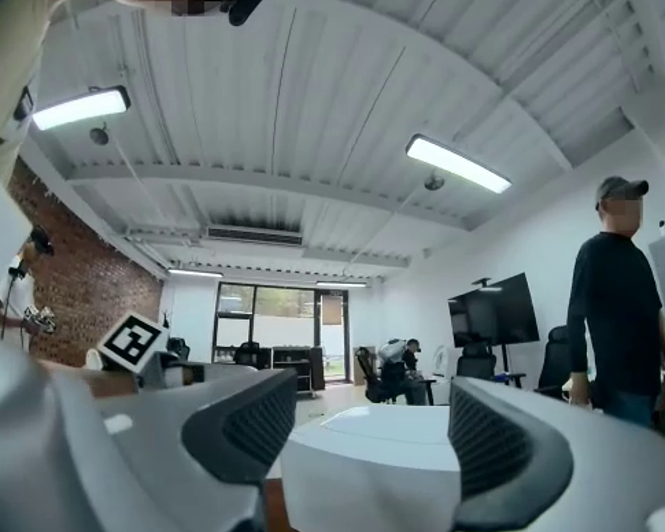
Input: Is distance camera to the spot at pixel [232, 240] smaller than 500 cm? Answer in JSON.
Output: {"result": true}
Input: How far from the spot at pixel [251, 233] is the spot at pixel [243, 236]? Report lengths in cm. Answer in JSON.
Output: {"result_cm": 12.9}
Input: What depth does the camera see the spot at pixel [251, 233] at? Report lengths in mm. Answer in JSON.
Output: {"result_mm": 3066}
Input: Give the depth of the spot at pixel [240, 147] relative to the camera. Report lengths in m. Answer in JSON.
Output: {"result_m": 1.897}
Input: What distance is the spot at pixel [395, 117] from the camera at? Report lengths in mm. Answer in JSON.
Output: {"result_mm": 1539}
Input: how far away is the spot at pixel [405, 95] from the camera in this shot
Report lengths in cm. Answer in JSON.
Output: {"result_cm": 134.2}
